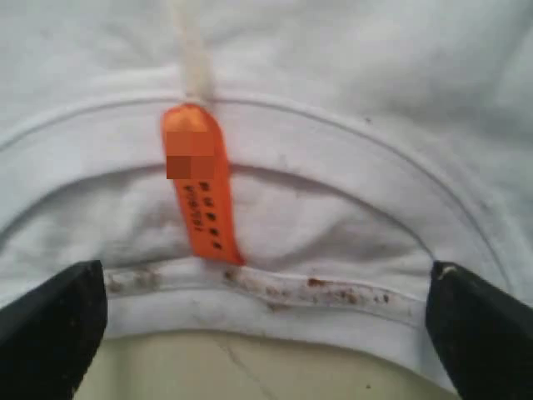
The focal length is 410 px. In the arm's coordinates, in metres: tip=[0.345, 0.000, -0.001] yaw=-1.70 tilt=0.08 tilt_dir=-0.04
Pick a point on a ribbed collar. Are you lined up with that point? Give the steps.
Ribbed collar: at (274, 292)
Where the gripper would land: (270, 272)
Gap right in the picture ≈ 0.001 m
Gap up in the picture ≈ -0.008 m
Picture right, in the arm's axes = (cos(yaw), sin(yaw)) = (cos(-1.70), sin(-1.70)) = (-0.129, -0.992)
Picture up, in the arm's axes = (-sin(yaw), cos(yaw)) = (0.992, -0.129)
Move = gap right * picture right + gap up * picture up = 0.001 * (-0.129, -0.992) + (-0.008) * (0.992, -0.129) = (-0.008, 0.000) m
New position = tip + move = (0.345, 0.000) + (-0.008, 0.000) = (0.337, 0.000) m
Length of the move = sqrt((-0.008)^2 + 0.000^2) = 0.008 m
Lined up (within 0.02 m)? 0.008 < 0.02, so yes
